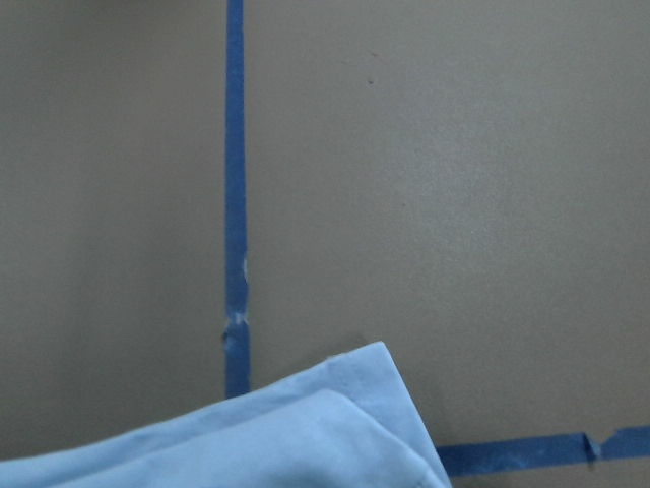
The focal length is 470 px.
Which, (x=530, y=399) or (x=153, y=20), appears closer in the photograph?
(x=530, y=399)

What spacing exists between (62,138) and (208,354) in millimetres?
149

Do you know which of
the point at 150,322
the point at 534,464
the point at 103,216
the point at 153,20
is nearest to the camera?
the point at 534,464

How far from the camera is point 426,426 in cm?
17.6

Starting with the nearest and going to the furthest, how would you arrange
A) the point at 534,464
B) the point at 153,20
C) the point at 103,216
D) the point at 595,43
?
the point at 534,464, the point at 103,216, the point at 595,43, the point at 153,20

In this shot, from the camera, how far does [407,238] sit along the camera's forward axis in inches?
8.34

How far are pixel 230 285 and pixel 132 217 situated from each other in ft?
0.205

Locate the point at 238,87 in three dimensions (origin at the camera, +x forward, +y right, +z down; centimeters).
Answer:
(26.0, -4.9, -8.6)

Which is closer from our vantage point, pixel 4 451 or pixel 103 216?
pixel 4 451

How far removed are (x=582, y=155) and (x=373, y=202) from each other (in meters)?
0.105

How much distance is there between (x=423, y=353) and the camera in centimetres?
18.8

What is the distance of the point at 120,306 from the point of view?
0.673 feet

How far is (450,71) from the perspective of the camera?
0.257 m

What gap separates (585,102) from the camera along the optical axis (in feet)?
0.793

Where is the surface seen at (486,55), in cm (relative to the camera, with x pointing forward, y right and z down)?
(26.1, 8.9, -10.4)

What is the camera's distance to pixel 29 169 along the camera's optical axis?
0.243m

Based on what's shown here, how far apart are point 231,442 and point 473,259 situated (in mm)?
124

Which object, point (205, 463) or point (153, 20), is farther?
point (153, 20)

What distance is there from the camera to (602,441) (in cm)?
16.9

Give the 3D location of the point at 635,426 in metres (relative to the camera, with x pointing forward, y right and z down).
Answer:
(0.171, 0.113, 0.067)

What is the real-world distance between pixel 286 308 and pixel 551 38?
0.213 meters

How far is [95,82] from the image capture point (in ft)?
0.881

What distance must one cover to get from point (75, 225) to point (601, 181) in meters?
0.250
